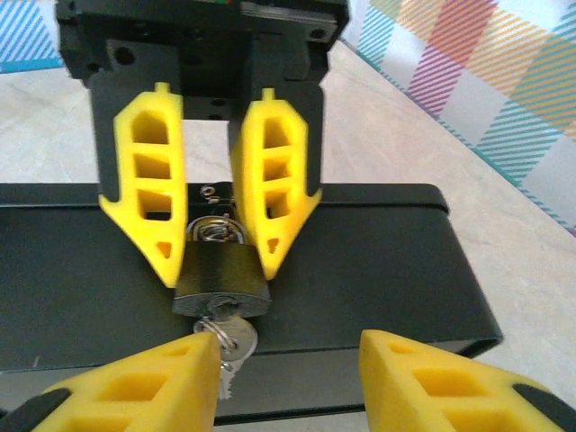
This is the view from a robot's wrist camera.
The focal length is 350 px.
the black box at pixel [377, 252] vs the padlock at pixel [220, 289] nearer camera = The padlock.
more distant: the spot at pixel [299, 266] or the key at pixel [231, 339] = The spot at pixel [299, 266].
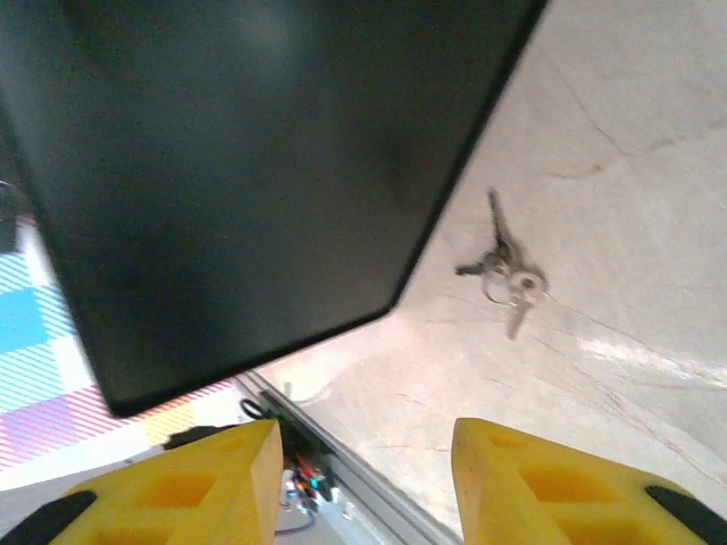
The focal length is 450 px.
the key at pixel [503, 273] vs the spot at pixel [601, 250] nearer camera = The spot at pixel [601, 250].
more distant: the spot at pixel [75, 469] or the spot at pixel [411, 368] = The spot at pixel [75, 469].
